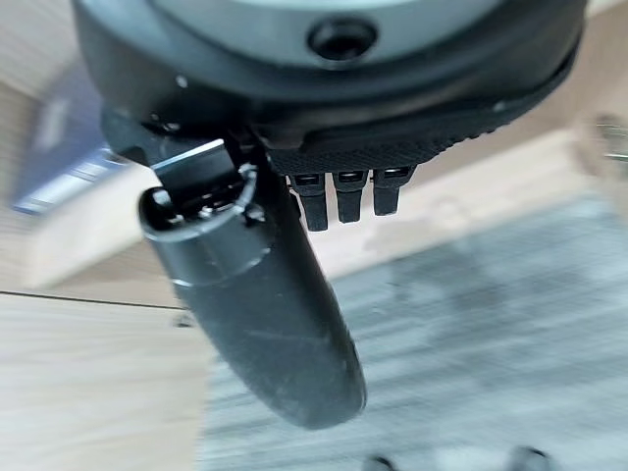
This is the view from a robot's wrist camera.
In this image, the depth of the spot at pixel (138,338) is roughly 55.4 centimeters.
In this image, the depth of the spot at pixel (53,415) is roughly 42.7 centimeters.
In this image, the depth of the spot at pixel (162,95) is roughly 4.8 centimeters.
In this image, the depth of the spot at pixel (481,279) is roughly 54.4 centimeters.
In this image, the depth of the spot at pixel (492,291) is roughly 53.3 centimeters.
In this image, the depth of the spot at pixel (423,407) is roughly 53.5 centimeters.
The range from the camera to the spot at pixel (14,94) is 43.4 centimeters.
